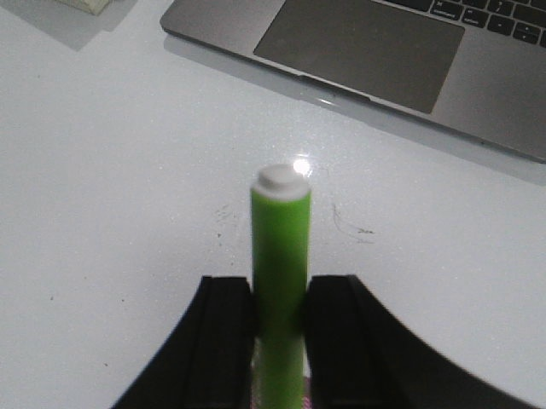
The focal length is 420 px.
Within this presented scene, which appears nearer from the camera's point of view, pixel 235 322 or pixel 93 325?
pixel 235 322

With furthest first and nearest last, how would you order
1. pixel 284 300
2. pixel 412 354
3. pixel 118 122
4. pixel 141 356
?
pixel 118 122, pixel 141 356, pixel 284 300, pixel 412 354

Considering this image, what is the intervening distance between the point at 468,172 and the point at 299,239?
216mm

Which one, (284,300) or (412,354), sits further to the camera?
(284,300)

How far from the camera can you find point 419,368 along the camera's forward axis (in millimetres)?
74

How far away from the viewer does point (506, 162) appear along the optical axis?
280 mm

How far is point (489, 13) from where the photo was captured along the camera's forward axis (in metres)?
0.322

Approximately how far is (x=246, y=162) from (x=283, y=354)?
0.612 ft

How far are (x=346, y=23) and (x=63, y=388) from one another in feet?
1.014

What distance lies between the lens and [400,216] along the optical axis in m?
0.268

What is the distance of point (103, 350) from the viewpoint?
243 mm

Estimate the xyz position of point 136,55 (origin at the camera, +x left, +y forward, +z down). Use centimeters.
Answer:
(10.6, 33.5, -11.0)

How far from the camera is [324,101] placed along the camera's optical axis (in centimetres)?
30.7

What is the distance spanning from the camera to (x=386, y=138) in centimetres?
29.2

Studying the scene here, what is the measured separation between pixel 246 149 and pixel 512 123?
0.178 meters

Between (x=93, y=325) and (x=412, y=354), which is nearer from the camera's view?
(x=412, y=354)

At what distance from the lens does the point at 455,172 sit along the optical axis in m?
0.278

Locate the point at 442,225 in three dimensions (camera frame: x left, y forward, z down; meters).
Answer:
(-0.108, 0.264, 0.019)

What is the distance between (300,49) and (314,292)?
9.80 inches

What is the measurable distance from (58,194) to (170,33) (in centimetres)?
15.3

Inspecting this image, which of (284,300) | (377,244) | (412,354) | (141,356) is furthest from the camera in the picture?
(377,244)

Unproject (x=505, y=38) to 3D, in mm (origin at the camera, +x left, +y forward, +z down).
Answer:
(-172, 310, -114)

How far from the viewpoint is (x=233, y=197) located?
0.279 metres
